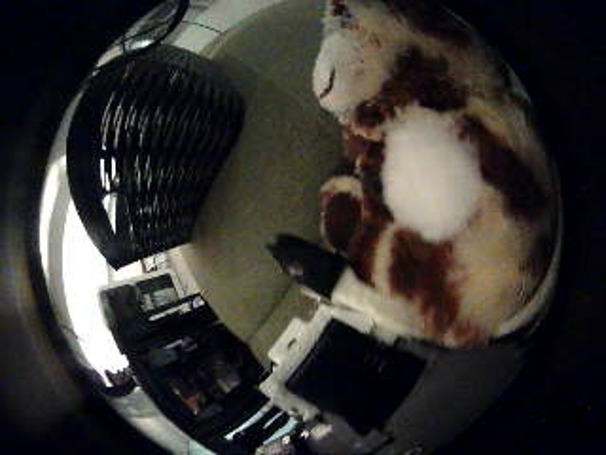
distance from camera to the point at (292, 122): 0.090 meters
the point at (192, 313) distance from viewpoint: 0.265 meters
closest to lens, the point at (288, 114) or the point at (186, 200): the point at (288, 114)
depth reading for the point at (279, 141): 0.098 meters
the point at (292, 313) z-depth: 0.117 meters
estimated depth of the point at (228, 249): 0.152 meters
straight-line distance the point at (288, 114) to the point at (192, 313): 0.441 meters
